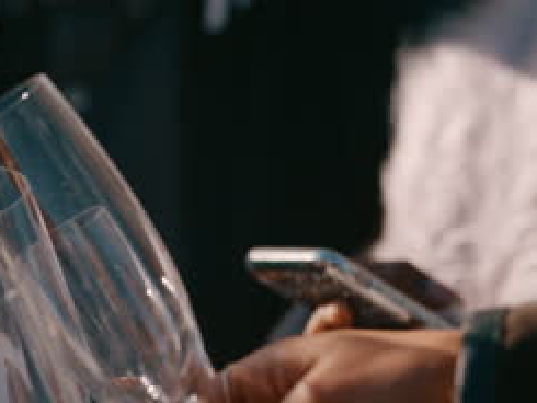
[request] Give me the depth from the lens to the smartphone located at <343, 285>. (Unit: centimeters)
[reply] 71.6
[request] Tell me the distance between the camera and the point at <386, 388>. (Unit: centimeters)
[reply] 65.5
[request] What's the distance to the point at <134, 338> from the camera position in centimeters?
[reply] 68.6
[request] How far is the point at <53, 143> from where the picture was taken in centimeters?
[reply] 71.5
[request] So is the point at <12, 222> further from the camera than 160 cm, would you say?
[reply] No.
